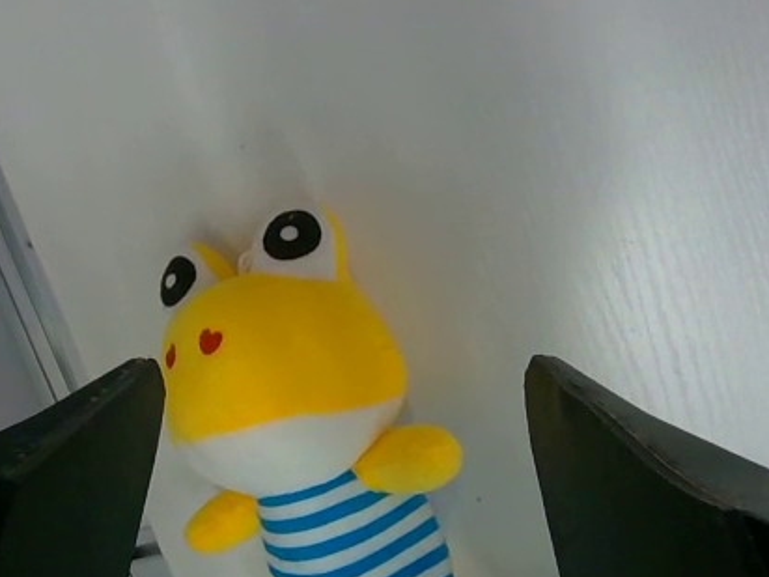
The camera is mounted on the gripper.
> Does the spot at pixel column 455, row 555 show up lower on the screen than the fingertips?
yes
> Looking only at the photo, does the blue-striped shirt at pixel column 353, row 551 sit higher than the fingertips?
no
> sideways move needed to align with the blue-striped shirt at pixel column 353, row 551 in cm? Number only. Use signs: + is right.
+0.6
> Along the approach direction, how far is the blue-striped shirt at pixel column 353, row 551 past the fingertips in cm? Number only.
2.4
